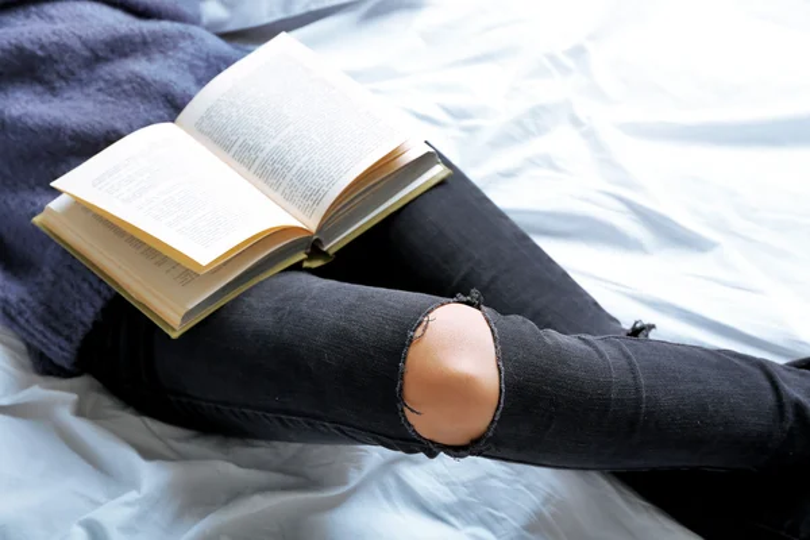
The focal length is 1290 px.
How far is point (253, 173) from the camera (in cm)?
94.4
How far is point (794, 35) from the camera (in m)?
1.207
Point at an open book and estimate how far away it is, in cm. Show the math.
Pixel: (240, 184)
Endpoints: (74, 253), (398, 123)
Apparent span = √((398 - 74)² + (253 - 123)²) = 349 px
True span ≈ 25.0 cm
Distance = focal length × true span / apparent span = 1290 × 25.0 / 349 = 92.4 cm
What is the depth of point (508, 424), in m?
0.821
